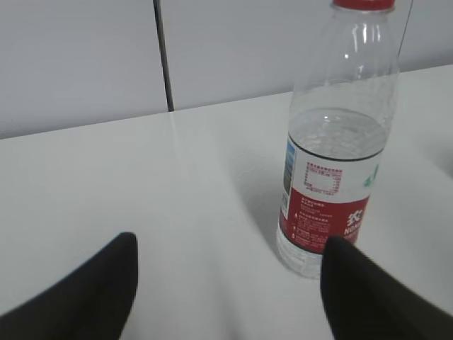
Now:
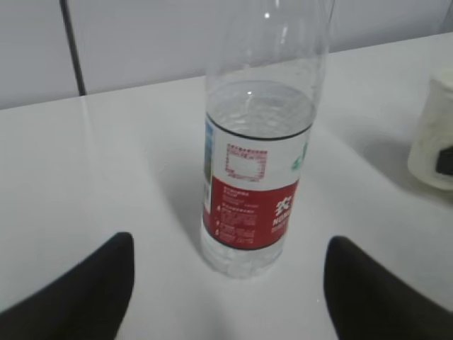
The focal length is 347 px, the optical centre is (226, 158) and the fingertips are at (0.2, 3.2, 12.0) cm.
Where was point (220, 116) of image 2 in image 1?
[299, 137]
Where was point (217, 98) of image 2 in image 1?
[298, 122]
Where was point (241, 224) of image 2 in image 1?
[315, 230]
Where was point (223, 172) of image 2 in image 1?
[302, 185]
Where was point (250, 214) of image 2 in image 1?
[324, 222]
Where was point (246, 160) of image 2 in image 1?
[323, 176]
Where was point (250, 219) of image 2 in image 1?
[324, 227]
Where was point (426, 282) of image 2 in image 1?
out of view
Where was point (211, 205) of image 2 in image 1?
[289, 212]
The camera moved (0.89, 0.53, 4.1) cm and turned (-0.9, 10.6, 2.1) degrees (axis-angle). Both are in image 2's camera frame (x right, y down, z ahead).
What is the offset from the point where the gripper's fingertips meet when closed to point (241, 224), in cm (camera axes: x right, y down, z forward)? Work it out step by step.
Match in image 1: (315, 230)
Lens distortion: small
Corrected for the turn = (315, 230) rotated by (0.9, -10.6, -2.1) degrees = (251, 220)
Disparity in x = 251 - 241 = 10 px
Pixels from centre = 251 - 226 = 25 px
Depth = (focal length · move right - pixels from centre · move ahead) / disparity = (347 · 0.89 - 25 · 4.1) / 10 = (308.83 - 102.5) / 10 = 206.33 / 10 = 20.6 cm
Right of the camera = (x - centre x) · depth / focal length = (241 - 226) · 20.6 / 347 = 0.9 cm
Down from the camera = (y - centre y) · depth / focal length = (224 - 158) · 20.6 / 347 = 3.9 cm
From the fingertips = (right, down, depth) - fingertips = (0.9, 3.9, 20.6) - (0.2, 3.2, 12.0) = (0.7, 0.7, 8.6) cm
Would closing now pinch that exact spot? no
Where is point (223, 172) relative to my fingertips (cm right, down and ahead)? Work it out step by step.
Match in image 1: (302, 185)
Lens distortion: small
Corrected for the turn = (302, 185) rotated by (0.9, -10.6, -2.1) degrees = (237, 177)
Disparity in x = 237 - 223 = 14 px
Pixels from centre = 237 - 226 = 11 px
Depth = (focal length · move right - pixels from centre · move ahead) / disparity = (347 · 0.89 - 11 · 4.1) / 14 = (308.83 - 45.1) / 14 = 263.73 / 14 = 18.8 cm
Right of the camera = (x - centre x) · depth / focal length = (223 - 226) · 18.8 / 347 = -0.2 cm
Down from the camera = (y - centre y) · depth / focal length = (172 - 158) · 18.8 / 347 = 0.8 cm
From the fingertips = (right, down, depth) - fingertips = (-0.2, 0.8, 18.8) - (0.2, 3.2, 12.0) = (-0.4, -2.4, 6.8) cm
Would closing now pinch that exact spot? no
